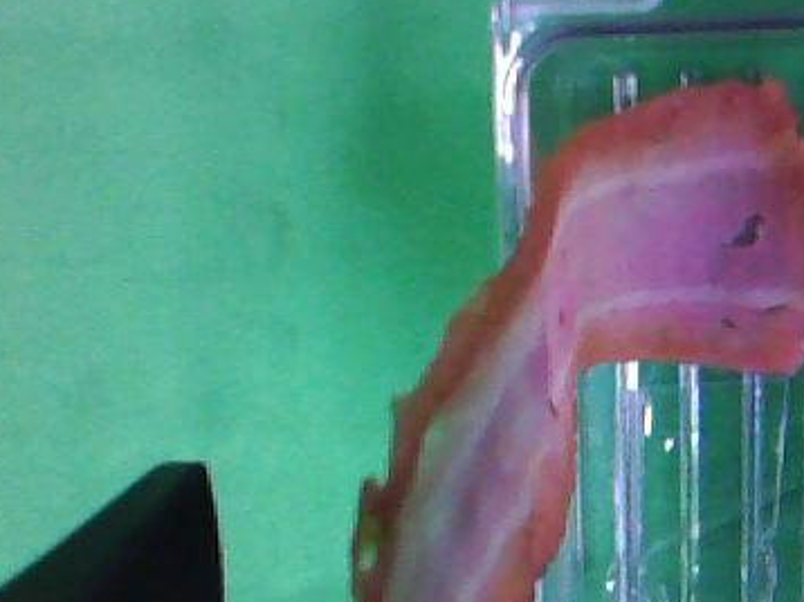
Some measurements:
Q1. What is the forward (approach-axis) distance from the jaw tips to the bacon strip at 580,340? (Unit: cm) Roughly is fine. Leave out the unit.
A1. 7

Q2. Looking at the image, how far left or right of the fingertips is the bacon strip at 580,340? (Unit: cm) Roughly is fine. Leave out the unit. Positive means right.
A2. +1

